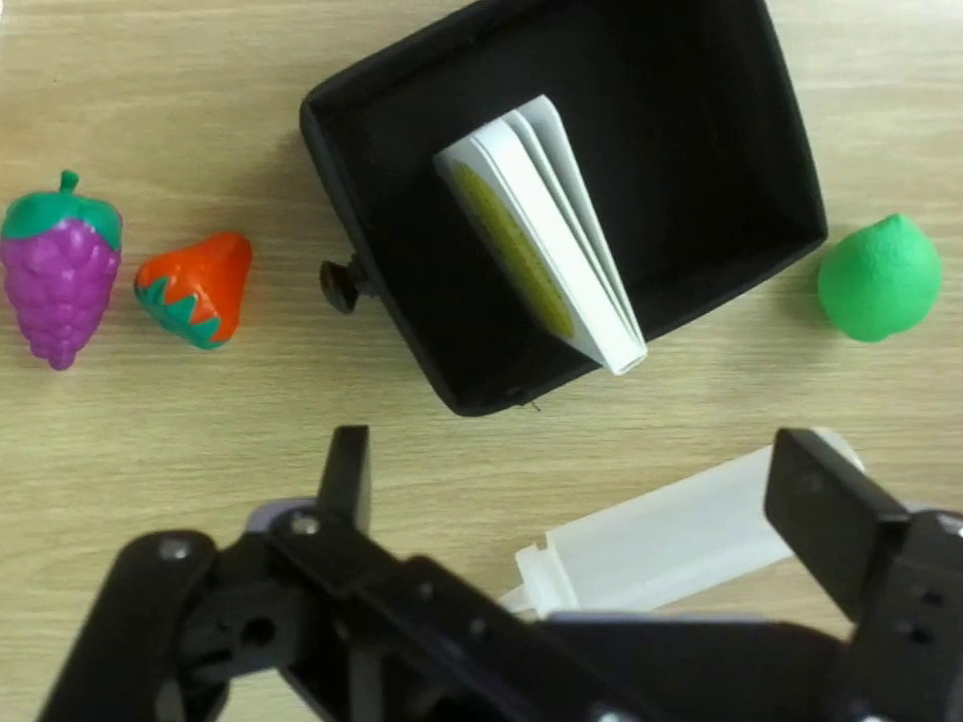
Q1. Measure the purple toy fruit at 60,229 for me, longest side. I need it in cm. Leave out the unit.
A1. 8.4

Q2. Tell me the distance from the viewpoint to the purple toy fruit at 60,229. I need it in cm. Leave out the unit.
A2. 27.9

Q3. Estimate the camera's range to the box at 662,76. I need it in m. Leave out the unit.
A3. 0.324

